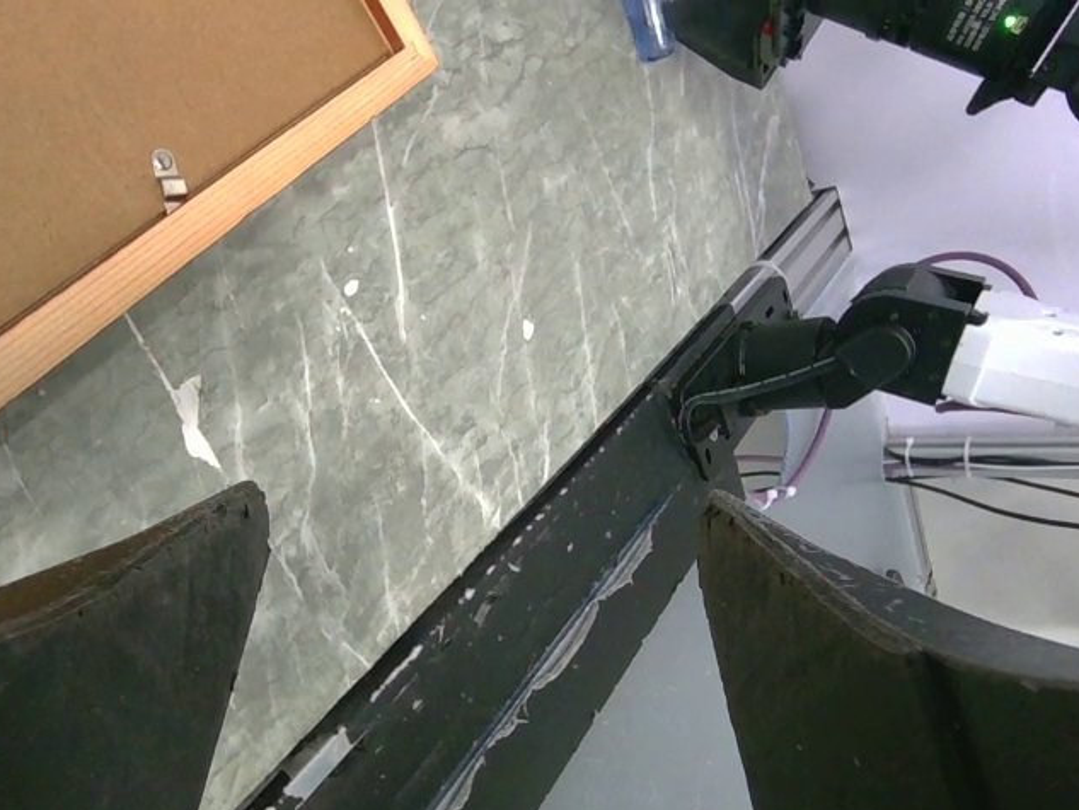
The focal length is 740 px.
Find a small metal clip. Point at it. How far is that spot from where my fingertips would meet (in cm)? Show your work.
Where the fingertips would meet: pixel (480, 500), depth ≈ 14.9 cm
Small metal clip: pixel (164, 162), depth ≈ 23.2 cm
Forward = object depth - fingertip depth = 23.2 - 14.9 = 8.3 cm
Right of the fingertips ≈ -10.4 cm
Down from the fingertips ≈ -9.7 cm
Total distance = sqrt(forward^2 + right^2 + down^2) = sqrt(8.3^2 + (-10.4)^2 + (-9.7)^2) = 16.5 cm
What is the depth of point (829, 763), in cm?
8.7
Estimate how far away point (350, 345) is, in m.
0.295
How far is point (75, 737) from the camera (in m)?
0.083
